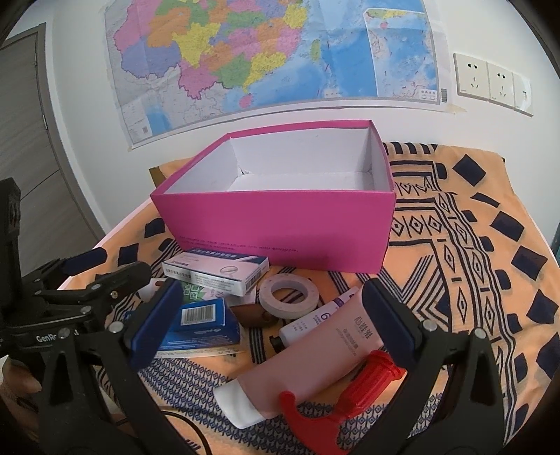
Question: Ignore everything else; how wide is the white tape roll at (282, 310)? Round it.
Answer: ~6 cm

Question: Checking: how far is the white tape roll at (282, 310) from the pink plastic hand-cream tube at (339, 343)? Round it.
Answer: ~6 cm

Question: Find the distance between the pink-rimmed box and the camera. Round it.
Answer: ~18 cm

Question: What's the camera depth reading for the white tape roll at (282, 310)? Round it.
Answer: ~18 cm

